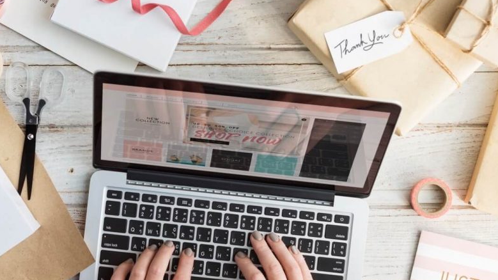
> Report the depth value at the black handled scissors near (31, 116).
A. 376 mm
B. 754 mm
B
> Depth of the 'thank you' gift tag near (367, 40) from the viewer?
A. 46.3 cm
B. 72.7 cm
B
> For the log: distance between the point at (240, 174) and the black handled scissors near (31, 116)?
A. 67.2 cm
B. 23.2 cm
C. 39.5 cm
B
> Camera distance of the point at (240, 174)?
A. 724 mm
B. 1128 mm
A
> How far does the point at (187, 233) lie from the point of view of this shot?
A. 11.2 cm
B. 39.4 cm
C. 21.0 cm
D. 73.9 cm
D
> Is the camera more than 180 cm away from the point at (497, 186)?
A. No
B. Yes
A
